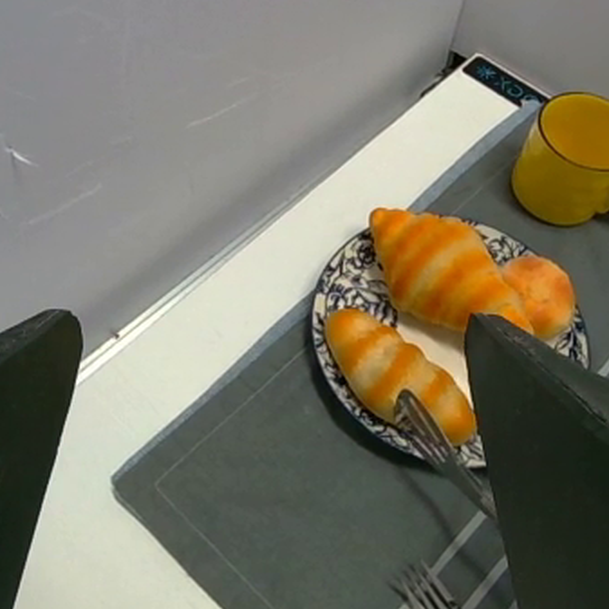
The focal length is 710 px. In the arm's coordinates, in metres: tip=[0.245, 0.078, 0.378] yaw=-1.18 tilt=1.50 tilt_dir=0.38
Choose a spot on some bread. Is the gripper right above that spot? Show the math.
Bread: at (384, 365)
Where the gripper would land: (221, 604)
Error right in the image ≈ 0.104 m
Error up in the image ≈ 0.147 m
Image right, in the arm's axes = (cos(yaw), sin(yaw)) = (cos(-1.18), sin(-1.18)) = (0.381, -0.925)
Image up, in the arm's axes = (-sin(yaw), cos(yaw)) = (0.925, 0.381)
Move = error right × image right + error up × image up = 0.104 × (0.381, -0.925) + 0.147 × (0.925, 0.381) = (0.176, -0.040) m
New position = tip + move = (0.245, 0.078) + (0.176, -0.040) = (0.421, 0.038) m
Length of the move = √(0.176² + (-0.040)²) = 0.180 m
Lined up (within 0.02 m)? 0.180 ≥ 0.02, so no
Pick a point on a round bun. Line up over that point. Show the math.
Round bun: at (544, 286)
Where the gripper would land: (221, 604)
Error right in the image ≈ 0.230 m
Error up in the image ≈ 0.215 m
Image right, in the arm's axes = (cos(yaw), sin(yaw)) = (cos(-1.18), sin(-1.18)) = (0.381, -0.925)
Image up, in the arm's axes = (-sin(yaw), cos(yaw)) = (0.925, 0.381)
Move = error right × image right + error up × image up = 0.230 × (0.381, -0.925) + 0.215 × (0.925, 0.381) = (0.287, -0.131) m
New position = tip + move = (0.245, 0.078) + (0.287, -0.131) = (0.532, -0.053) m
Length of the move = √(0.287² + (-0.131)²) = 0.315 m
Lined up before the move (within 0.02 m)? 0.315 ≥ 0.02, so no
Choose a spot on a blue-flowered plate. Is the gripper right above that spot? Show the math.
Blue-flowered plate: at (351, 281)
Where the gripper would land: (221, 604)
Error right in the image ≈ 0.089 m
Error up in the image ≈ 0.235 m
Image right, in the arm's axes = (cos(yaw), sin(yaw)) = (cos(-1.18), sin(-1.18)) = (0.381, -0.925)
Image up, in the arm's axes = (-sin(yaw), cos(yaw)) = (0.925, 0.381)
Move = error right × image right + error up × image up = 0.089 × (0.381, -0.925) + 0.235 × (0.925, 0.381) = (0.251, 0.007) m
New position = tip + move = (0.245, 0.078) + (0.251, 0.007) = (0.496, 0.085) m
Length of the move = √(0.251² + 0.007²) = 0.251 m
Lined up (within 0.02 m)? 0.251 ≥ 0.02, so no
